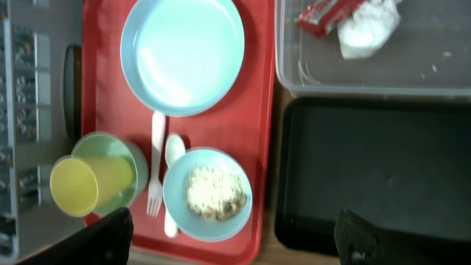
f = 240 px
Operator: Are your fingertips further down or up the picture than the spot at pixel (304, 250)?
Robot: Up.
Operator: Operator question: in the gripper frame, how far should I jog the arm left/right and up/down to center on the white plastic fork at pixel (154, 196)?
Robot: Left by 12.2 centimetres and down by 17.1 centimetres.
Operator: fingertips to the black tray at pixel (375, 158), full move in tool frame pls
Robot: Right by 17.4 centimetres, down by 8.0 centimetres and forward by 18.2 centimetres.
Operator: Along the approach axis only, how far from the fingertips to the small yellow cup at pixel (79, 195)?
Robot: 18.4 centimetres.
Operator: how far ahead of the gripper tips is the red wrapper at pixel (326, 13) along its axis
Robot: 22.7 centimetres.
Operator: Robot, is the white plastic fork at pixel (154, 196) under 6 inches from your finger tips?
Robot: Nope.
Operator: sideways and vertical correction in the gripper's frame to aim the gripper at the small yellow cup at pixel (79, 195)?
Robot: Left by 21.1 centimetres and down by 14.2 centimetres.
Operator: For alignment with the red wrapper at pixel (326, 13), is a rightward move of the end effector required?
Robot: Yep.
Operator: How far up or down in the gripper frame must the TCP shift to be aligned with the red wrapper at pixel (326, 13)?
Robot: Up by 8.2 centimetres.
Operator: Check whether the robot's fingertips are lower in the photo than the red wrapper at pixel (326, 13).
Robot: Yep.
